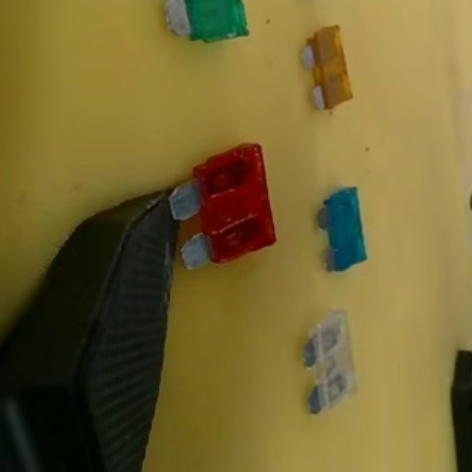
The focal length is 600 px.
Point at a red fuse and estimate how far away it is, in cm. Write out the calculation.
Location: (226, 193)
Endpoints: (211, 158), (234, 259)
Apparent span = √((234 - 211)² + (259 - 158)²) = 104 px
True span ≈ 1.7 cm
Distance from the camera = focal length × true span / apparent span = 600 × 1.7 / 104 = 9.8 cm
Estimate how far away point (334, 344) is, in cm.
13.3
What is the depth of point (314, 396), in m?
0.122
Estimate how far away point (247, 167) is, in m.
0.101
